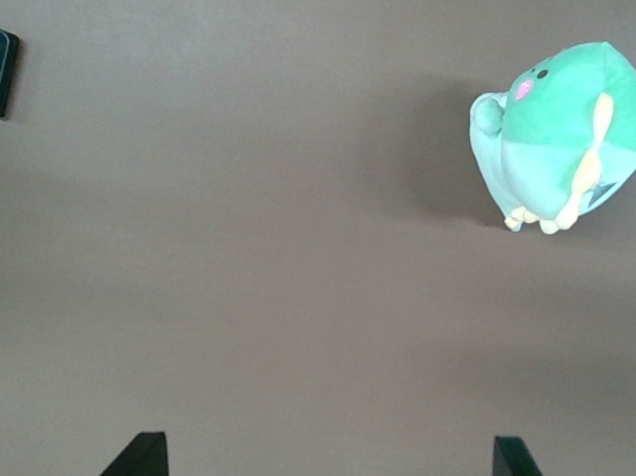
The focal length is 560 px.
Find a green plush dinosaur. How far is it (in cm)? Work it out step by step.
Position in the image: (558, 142)
Opposite edges: (528, 72), (602, 203)
Apparent size = √((602 − 528)² + (203 − 72)²) = 150 px
Real size ≈ 10.7 cm
Depth = focal length × real size / apparent size = 560 × 10.7 / 150 = 39.9 cm
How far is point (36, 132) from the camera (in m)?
0.56
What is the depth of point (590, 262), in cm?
56.5
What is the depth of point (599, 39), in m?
0.52
